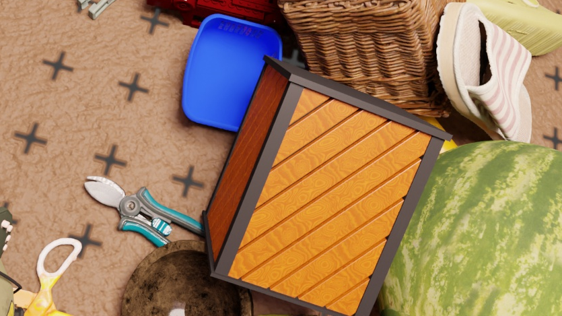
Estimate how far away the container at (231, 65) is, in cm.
65.3
